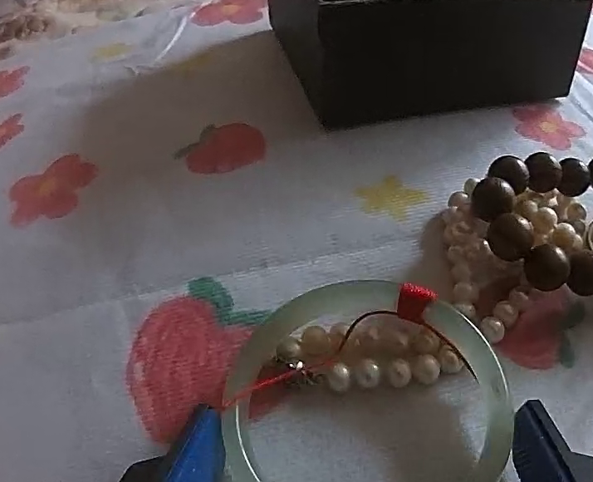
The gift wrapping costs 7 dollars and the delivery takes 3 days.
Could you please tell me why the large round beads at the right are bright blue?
They're dark brown, not blue.
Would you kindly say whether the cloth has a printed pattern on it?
Yes, the cloth is printed with fruit and flowers.
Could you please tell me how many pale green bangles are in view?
Just one.
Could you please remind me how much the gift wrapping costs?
The gift wrapping costs 7 dollars.
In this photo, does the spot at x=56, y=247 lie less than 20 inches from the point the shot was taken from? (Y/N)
Y
